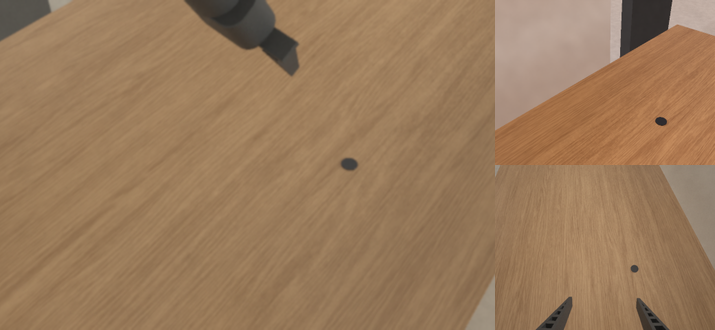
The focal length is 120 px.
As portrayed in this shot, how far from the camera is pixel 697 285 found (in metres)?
0.31

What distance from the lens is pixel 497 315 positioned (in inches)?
12.59

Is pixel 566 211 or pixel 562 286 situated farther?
pixel 566 211

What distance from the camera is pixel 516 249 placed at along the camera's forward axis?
0.40 meters

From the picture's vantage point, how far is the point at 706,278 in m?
0.31

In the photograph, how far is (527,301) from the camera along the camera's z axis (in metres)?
0.33

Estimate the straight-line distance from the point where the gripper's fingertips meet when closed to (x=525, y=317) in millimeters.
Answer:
294

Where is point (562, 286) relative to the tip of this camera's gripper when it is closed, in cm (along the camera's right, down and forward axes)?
(-12.1, 4.7, 19.6)

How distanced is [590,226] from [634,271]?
0.697 ft

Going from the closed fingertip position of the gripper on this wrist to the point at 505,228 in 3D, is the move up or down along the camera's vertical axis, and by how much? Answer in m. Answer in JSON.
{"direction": "up", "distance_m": 0.135}

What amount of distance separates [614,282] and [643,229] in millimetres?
196

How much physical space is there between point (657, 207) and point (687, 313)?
333 mm

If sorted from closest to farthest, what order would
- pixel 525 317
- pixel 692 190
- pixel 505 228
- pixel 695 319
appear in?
pixel 695 319
pixel 525 317
pixel 505 228
pixel 692 190

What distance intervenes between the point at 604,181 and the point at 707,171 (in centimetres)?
56.9

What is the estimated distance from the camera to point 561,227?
425 mm

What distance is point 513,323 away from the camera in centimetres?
30.8

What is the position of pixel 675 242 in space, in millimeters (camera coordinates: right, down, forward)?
(217, -16, 364)

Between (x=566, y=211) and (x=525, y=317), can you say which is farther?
(x=566, y=211)

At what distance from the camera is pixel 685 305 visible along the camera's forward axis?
29.1 centimetres

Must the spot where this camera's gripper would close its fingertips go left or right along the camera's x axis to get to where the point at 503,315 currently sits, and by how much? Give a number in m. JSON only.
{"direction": "left", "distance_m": 0.271}

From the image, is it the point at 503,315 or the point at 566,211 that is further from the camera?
the point at 566,211

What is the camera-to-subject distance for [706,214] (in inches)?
26.40

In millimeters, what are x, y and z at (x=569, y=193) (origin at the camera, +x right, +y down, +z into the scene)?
(-151, -229, 499)

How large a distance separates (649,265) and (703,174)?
69.0cm

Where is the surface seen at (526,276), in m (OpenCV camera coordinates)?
(-0.237, 0.088, 0.359)

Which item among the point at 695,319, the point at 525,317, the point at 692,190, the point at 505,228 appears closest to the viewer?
the point at 695,319

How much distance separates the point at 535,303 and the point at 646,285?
1.010 ft
